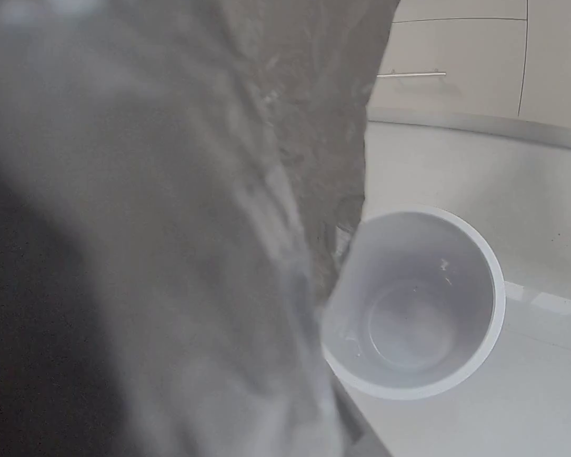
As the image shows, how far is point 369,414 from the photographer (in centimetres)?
43.8

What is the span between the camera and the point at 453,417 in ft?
1.222

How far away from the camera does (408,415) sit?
0.410 metres

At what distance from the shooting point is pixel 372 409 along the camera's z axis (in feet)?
1.447
